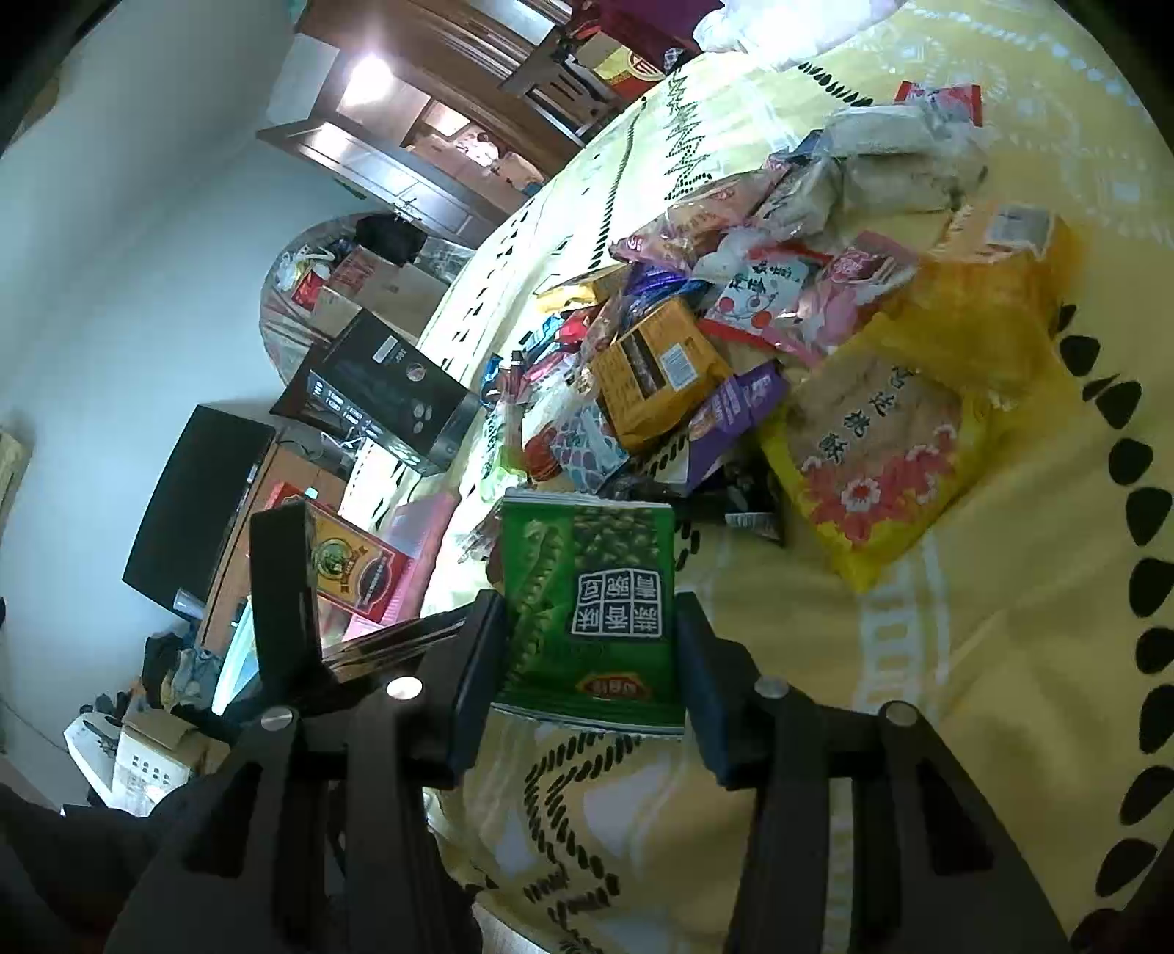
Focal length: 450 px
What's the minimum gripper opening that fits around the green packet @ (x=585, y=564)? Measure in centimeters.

4.2 cm

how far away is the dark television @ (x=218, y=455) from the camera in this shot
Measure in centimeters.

135.5 cm

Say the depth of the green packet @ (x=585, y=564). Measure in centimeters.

11.6 cm

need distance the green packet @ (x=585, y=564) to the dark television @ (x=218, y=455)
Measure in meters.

1.926 m

